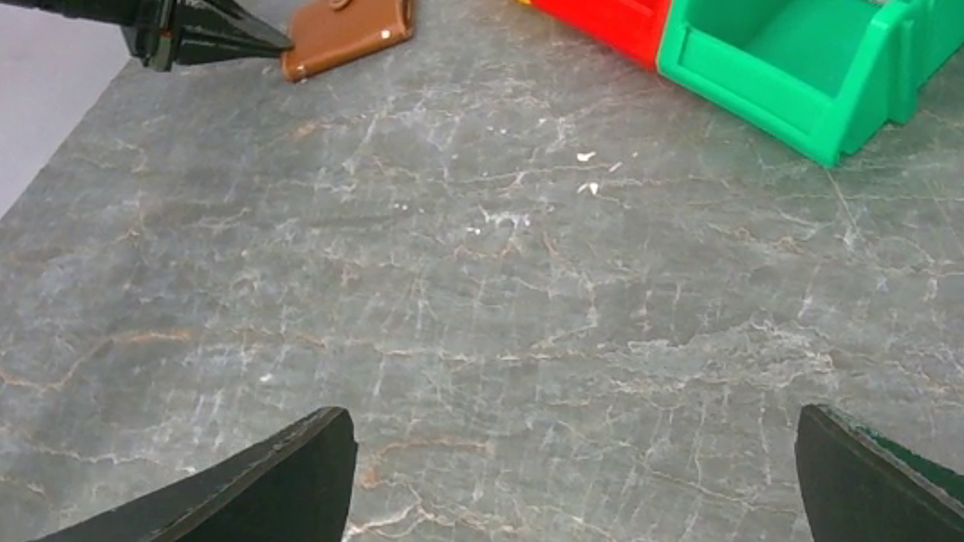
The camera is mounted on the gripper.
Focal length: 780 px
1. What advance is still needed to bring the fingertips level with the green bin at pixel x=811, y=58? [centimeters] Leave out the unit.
30.5
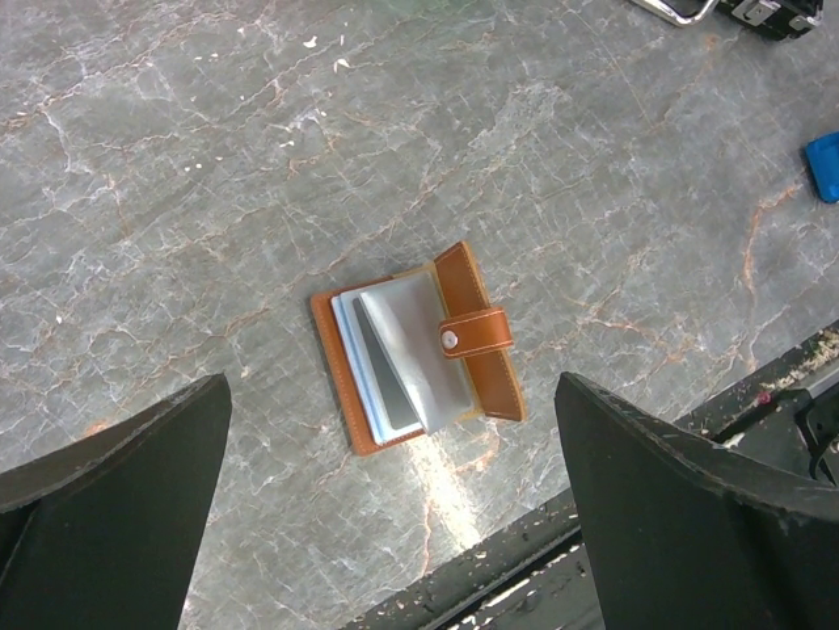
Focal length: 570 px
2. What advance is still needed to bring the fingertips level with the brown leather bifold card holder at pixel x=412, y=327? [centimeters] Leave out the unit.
12.9
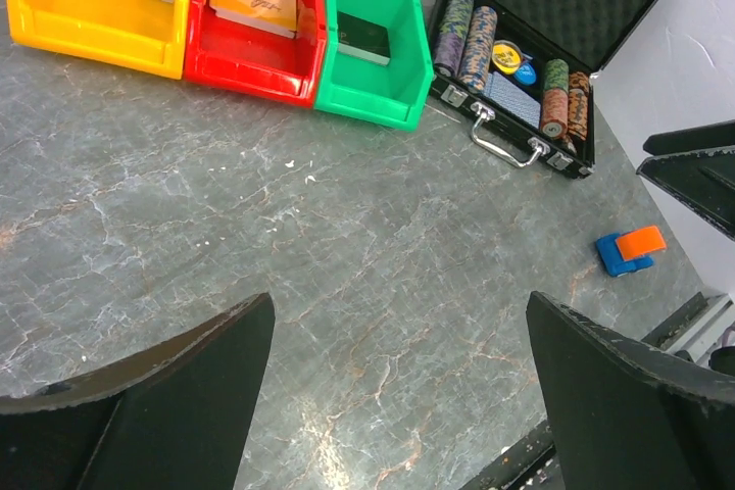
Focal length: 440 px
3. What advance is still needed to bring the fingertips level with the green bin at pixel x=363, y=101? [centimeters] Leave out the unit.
33.6
